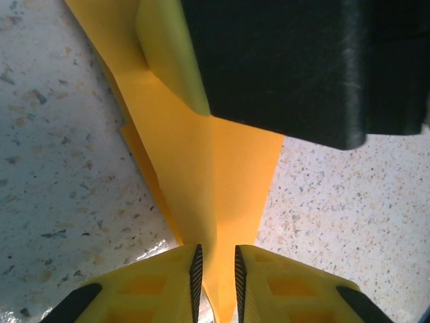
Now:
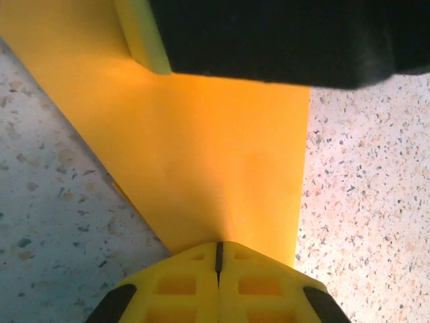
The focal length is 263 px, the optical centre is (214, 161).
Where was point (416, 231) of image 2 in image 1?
[378, 195]
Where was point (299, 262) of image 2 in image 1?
[301, 193]
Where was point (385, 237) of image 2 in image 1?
[358, 193]
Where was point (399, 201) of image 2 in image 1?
[372, 169]
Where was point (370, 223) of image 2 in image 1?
[351, 179]
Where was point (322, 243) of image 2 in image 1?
[318, 184]
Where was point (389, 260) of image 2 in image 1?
[357, 211]
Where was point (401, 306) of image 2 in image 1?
[357, 248]
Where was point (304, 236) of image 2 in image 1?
[307, 174]
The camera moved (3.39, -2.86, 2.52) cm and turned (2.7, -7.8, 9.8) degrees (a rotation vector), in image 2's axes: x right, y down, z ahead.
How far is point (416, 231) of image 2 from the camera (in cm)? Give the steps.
In image 1: (378, 195)
Lens distortion: small
Without the rotation = (378, 195) rotated by (-2.7, 7.8, -9.8) degrees = (439, 177)
Disparity in y = 177 - 231 = -54 px
Pixels from centre = 177 - 161 = 16 px
Depth = (focal length · move down - pixels from centre · move ahead) / disparity = (263 · (-2.86) - 16 · 2.52) / (-54) = (-752.18 - 40.32) / (-54) = -792.5 / (-54) = 14.7 cm
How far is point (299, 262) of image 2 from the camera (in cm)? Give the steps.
In image 1: (301, 193)
Lens distortion: small
Without the rotation = (301, 193) rotated by (-2.7, 7.8, -9.8) degrees = (349, 188)
Disparity in y = 188 - 262 = -74 px
Pixels from centre = 188 - 161 = 27 px
Depth = (focal length · move down - pixels from centre · move ahead) / disparity = (263 · (-2.86) - 27 · 2.52) / (-74) = (-752.18 - 68.04) / (-74) = -820.22 / (-74) = 11.1 cm
